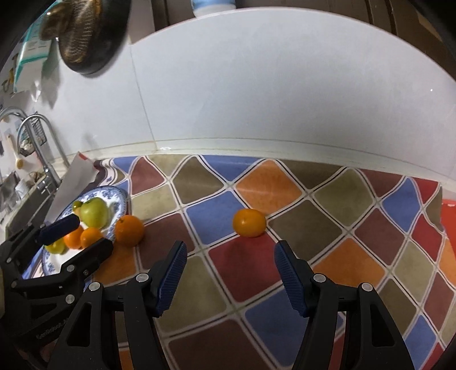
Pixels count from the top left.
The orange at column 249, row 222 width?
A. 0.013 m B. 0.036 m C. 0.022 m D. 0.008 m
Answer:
B. 0.036 m
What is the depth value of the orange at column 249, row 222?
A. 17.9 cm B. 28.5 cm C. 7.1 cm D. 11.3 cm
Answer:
A. 17.9 cm
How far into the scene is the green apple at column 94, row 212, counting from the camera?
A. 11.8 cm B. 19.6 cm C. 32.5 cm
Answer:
B. 19.6 cm
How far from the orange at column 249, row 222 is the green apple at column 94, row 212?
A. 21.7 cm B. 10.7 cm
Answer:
A. 21.7 cm
